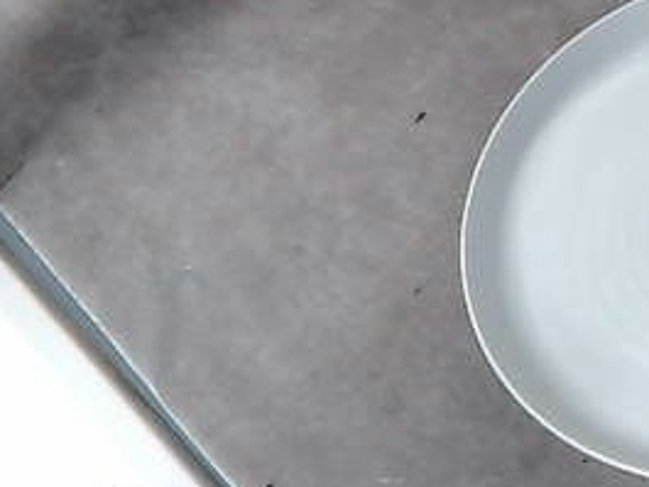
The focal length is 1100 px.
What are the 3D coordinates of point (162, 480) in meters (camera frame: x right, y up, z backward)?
(-0.060, -0.091, -0.434)

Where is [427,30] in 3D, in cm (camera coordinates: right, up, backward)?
(4.3, 8.9, -46.2)

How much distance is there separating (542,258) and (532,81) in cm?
6.7

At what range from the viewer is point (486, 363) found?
1.262 ft

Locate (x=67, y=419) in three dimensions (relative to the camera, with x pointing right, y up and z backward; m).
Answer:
(-0.103, -0.072, -0.471)

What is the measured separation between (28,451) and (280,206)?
142 millimetres

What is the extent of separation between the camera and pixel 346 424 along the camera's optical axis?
404 mm

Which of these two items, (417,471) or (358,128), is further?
(358,128)

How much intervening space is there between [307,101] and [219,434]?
145mm

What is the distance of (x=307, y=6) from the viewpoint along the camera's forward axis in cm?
50.3

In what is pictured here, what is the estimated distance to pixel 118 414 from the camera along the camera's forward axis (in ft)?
1.505

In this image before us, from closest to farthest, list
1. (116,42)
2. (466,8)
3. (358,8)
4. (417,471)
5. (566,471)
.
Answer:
(566,471), (417,471), (466,8), (358,8), (116,42)

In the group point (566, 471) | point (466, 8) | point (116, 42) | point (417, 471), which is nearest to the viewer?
point (566, 471)

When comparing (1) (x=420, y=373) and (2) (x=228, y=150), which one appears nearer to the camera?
(1) (x=420, y=373)

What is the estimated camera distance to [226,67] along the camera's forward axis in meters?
0.512

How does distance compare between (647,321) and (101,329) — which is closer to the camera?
(647,321)

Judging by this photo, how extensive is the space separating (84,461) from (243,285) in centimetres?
9.3

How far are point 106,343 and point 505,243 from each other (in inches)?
7.39

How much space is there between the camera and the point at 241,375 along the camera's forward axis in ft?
1.434

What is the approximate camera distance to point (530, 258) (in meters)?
0.387

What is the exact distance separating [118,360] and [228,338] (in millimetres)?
60

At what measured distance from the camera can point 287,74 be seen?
492mm

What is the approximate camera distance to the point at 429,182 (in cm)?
43.0
